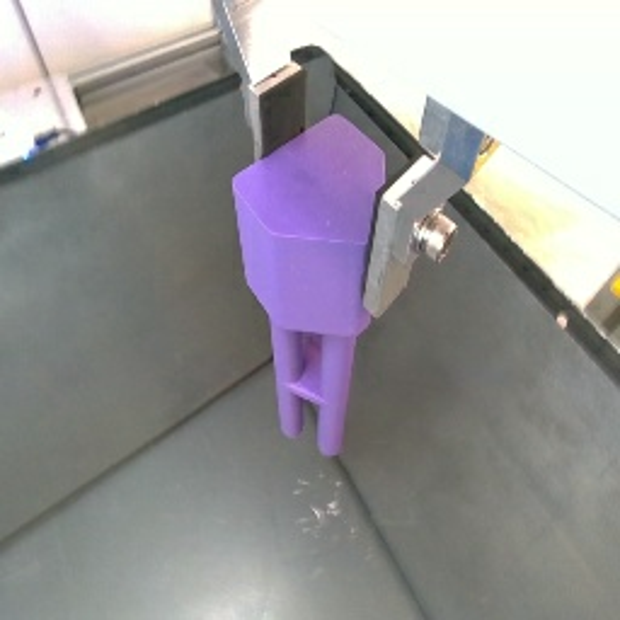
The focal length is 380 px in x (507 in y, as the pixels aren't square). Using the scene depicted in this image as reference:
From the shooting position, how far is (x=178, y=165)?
0.356m

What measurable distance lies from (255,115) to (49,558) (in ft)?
1.180

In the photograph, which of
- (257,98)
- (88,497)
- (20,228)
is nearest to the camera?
(257,98)

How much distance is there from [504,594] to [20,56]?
887 millimetres

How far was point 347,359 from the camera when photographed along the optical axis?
0.630 feet

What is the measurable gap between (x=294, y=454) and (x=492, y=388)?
0.190 metres

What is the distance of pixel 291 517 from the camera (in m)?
0.357

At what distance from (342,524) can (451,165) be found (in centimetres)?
31.4

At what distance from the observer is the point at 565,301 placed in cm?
27.8

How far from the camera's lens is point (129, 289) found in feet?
1.151

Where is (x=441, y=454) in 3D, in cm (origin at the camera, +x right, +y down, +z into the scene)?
(11.7, 9.0, 31.8)

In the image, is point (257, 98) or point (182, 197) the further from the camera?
point (182, 197)

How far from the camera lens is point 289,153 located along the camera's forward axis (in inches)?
5.98

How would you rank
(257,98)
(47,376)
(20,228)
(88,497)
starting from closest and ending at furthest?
(257,98) → (20,228) → (47,376) → (88,497)

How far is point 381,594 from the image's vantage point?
331 millimetres

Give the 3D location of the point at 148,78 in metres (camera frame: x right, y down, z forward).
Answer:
(-0.300, -0.343, 0.735)

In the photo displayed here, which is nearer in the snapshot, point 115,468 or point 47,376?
point 47,376

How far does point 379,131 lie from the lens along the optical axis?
0.383 metres

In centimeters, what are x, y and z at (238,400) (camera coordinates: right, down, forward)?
(-6.9, 7.1, 40.7)

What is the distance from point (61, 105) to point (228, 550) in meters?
0.578

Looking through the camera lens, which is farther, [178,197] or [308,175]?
[178,197]

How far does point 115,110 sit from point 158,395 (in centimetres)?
49.5

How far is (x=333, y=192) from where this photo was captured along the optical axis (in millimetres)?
145
